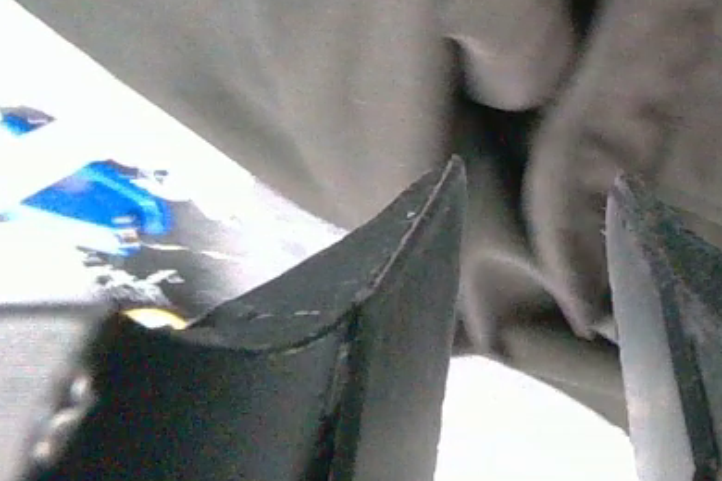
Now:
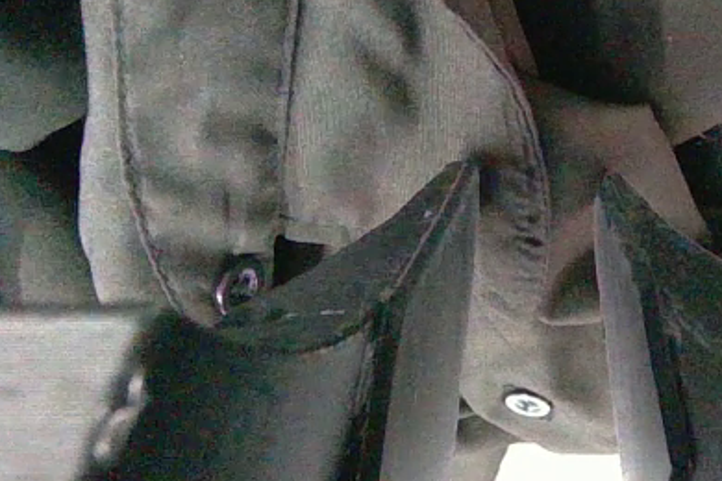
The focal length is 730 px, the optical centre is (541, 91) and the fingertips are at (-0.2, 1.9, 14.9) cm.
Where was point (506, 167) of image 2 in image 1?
out of view
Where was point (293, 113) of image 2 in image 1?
[690, 105]
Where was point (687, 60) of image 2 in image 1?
out of view
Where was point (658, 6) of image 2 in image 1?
out of view
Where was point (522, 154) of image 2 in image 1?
out of view
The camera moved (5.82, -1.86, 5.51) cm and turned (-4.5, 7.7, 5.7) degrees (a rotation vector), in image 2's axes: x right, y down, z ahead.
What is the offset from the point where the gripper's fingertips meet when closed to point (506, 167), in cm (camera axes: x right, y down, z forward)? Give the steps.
In image 1: out of view, so can't triangulate
Estimated depth ≈ 13.9 cm
Right of the camera = (x - centre x) * depth / focal length = (506 - 541) * 13.9 / 730 = -0.7 cm
Down from the camera = (y - centre y) * depth / focal length = (167 - 91) * 13.9 / 730 = 1.4 cm
Offset = (right, down, depth) - fingertips = (-0.7, 1.4, 13.9) - (-0.2, 1.9, 14.9) = (-0.5, -0.5, -1.0) cm
Would closing now pinch that exact spot? maybe
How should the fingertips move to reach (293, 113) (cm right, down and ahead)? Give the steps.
In image 1: (690, 105)
Lens distortion: small
With the camera's turn undone = (690, 105) rotated by (4.5, -7.7, -5.7) degrees = (588, 38)
Disparity in x = 588 - 293 = 295 px
Pixels from centre = 588 - 541 = 47 px
Depth = (focal length * move right - pixels from centre * move ahead) / disparity = (730 * 5.82 - 47 * 5.51) / 295 = (4248.6 - 258.97) / 295 = 3989.63 / 295 = 13.5 cm
Right of the camera = (x - centre x) * depth / focal length = (293 - 541) * 13.5 / 730 = -4.6 cm
Down from the camera = (y - centre y) * depth / focal length = (113 - 91) * 13.5 / 730 = 0.4 cm
Offset = (right, down, depth) - fingertips = (-4.6, 0.4, 13.5) - (-0.2, 1.9, 14.9) = (-4.4, -1.5, -1.4) cm
Would closing now pinch that exact spot? no
